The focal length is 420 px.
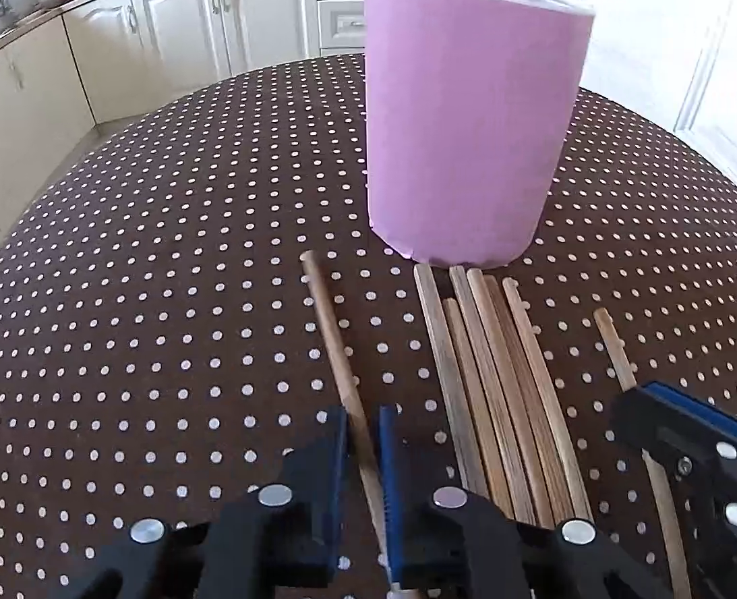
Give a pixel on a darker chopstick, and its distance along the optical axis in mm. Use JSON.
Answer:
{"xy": [332, 336], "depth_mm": 147}

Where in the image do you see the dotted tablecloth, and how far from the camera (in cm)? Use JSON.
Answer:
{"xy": [144, 329], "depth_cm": 15.0}

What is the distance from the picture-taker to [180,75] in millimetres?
1542

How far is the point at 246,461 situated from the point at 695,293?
0.21 meters

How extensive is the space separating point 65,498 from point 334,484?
0.10m

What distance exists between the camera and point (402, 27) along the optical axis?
106mm

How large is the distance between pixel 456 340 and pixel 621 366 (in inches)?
2.64

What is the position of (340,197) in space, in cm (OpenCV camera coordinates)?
(-1.4, -5.0, 19.9)

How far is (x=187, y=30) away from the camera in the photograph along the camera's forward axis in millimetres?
1368

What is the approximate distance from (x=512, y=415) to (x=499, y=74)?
10.5cm

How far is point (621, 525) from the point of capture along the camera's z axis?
103 mm

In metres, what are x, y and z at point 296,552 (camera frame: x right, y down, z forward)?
(-0.013, 0.045, 0.064)

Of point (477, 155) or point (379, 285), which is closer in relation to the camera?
point (477, 155)

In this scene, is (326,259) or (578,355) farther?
(326,259)

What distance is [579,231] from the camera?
188 millimetres

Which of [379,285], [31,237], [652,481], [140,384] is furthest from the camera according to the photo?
[31,237]

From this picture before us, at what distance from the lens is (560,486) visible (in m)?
0.11

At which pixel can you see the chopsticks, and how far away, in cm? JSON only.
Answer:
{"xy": [502, 396], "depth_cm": 13.1}

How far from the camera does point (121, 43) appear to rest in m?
1.35

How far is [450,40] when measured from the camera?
0.332 feet
